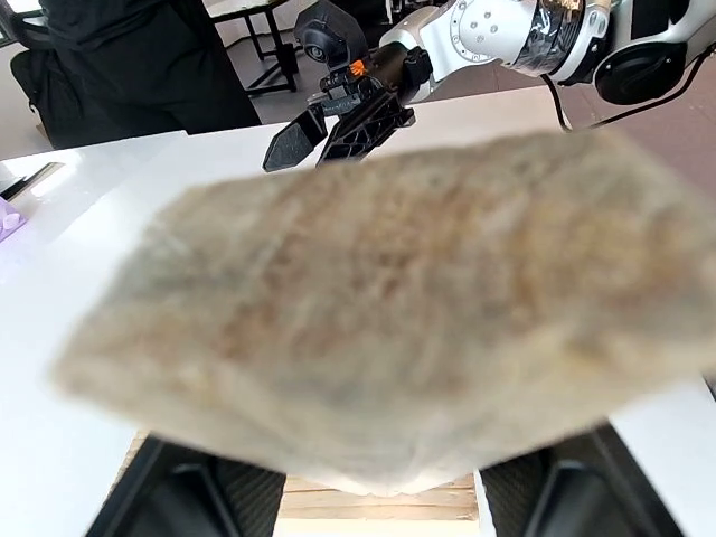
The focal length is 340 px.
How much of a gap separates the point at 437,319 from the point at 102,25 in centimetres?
105.8

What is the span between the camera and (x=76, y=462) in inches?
9.70

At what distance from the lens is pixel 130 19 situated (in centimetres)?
72.1

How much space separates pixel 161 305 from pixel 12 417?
35.3 cm

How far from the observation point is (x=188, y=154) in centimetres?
60.0

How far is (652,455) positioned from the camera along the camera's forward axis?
0.630 ft

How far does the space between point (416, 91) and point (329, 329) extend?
311 millimetres

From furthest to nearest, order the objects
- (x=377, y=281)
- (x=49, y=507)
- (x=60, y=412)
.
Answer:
(x=60, y=412) → (x=49, y=507) → (x=377, y=281)

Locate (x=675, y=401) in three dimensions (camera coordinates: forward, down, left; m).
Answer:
(0.210, 0.068, -0.189)

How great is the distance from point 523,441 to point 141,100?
1.089 meters

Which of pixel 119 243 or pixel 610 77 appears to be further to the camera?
pixel 119 243

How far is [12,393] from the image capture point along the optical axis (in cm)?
29.8

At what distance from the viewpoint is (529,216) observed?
0.267 ft

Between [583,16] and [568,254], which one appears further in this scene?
[583,16]

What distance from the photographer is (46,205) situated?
0.551 m

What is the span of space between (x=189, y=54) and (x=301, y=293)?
0.998 metres

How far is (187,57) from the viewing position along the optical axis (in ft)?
2.600

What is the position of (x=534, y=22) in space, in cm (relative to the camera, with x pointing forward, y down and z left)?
(28.6, -22.7, -13.8)

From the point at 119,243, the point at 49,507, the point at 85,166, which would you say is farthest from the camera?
the point at 85,166

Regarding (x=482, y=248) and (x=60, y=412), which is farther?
(x=60, y=412)

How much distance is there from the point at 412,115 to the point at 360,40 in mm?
69

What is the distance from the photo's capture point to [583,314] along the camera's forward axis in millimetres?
61

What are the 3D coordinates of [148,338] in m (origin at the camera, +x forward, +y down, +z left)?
(0.059, 0.008, 0.039)
